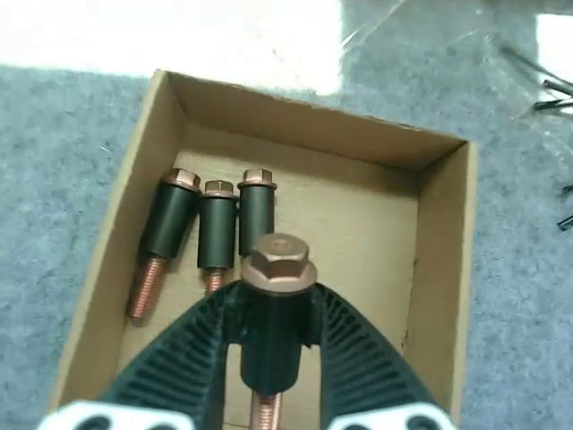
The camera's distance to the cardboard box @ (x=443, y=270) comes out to 0.198 m.
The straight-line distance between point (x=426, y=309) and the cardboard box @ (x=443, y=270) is 0.024 m.
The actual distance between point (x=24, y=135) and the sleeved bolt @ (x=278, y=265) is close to 0.194 m.
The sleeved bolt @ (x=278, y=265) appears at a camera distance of 0.107 m.
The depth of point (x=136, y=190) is 0.180 m.
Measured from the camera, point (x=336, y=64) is 0.260 m away.
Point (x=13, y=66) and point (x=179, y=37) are 0.096 m apart.
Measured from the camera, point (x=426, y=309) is 0.206 m away.
